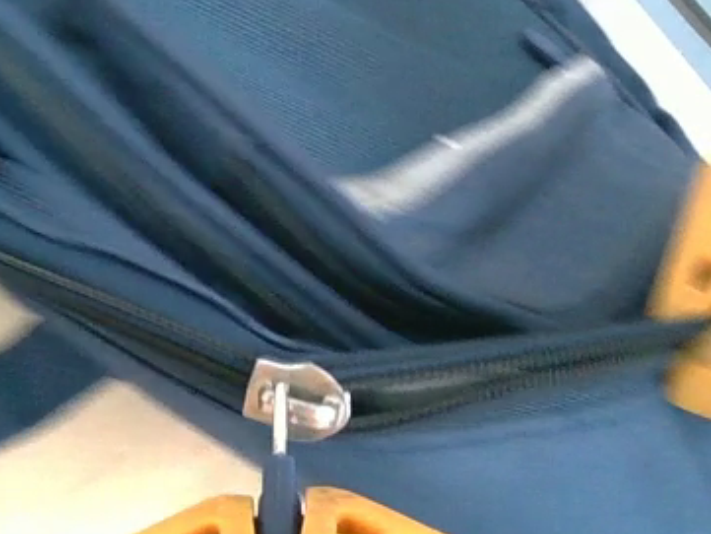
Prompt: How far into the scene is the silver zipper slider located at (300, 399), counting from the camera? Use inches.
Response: 3.6 inches

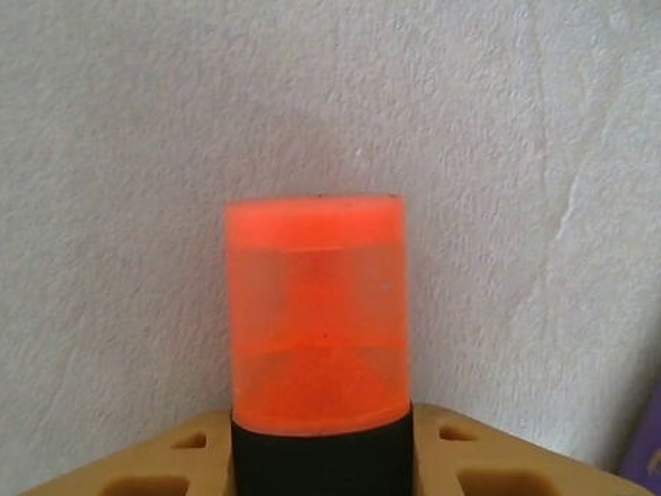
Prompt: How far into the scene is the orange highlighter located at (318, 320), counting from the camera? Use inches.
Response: 3.0 inches

